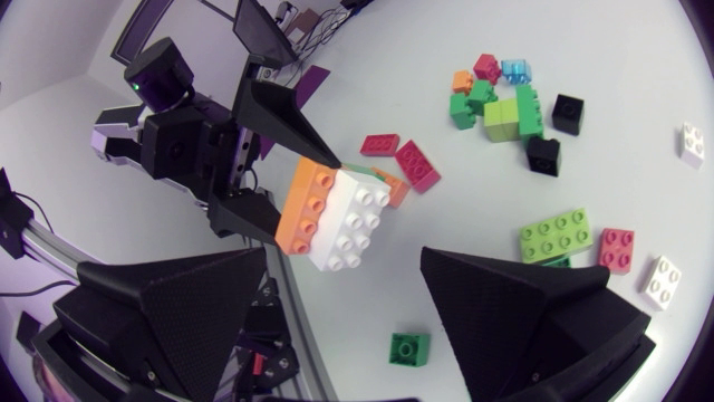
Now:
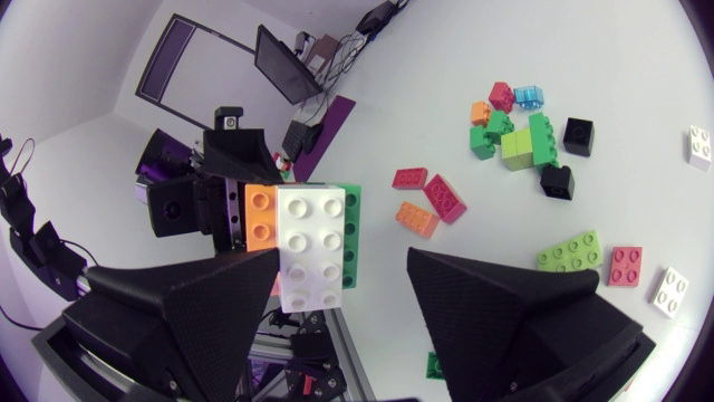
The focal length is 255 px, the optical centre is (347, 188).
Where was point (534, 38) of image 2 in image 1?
[527, 22]
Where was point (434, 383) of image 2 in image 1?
[398, 369]
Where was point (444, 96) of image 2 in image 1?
[425, 67]
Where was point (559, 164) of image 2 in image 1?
[547, 137]
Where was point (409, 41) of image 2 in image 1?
[394, 16]
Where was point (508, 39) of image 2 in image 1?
[498, 20]
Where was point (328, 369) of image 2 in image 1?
[280, 347]
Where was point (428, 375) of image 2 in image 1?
[392, 360]
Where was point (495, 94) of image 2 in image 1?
[481, 64]
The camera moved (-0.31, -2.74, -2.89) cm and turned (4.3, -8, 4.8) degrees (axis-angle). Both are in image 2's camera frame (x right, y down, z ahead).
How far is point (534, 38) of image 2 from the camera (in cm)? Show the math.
Same point in image 1: (527, 22)
Lens distortion: too large to triangulate
Estimated depth ≈ 26.2 cm
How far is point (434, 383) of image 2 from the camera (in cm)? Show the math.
Same point in image 1: (398, 369)
Lens distortion: too large to triangulate
Estimated depth ≈ 20.7 cm
